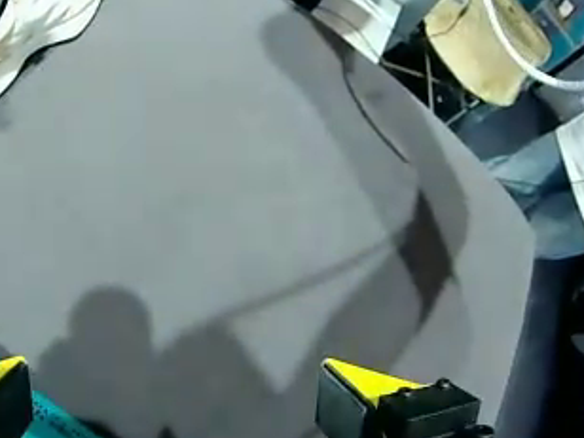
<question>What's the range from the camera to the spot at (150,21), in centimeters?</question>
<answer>Maybe 44 cm.</answer>
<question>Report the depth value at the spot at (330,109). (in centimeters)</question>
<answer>Close to 51 cm.</answer>
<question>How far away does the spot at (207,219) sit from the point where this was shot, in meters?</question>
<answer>Roughly 0.39 m.</answer>
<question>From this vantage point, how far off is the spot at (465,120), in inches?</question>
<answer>It's about 74 in away.</answer>
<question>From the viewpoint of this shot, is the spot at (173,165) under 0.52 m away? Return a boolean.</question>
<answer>True</answer>
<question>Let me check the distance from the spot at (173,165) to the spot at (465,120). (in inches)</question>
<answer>It's about 73 in.</answer>
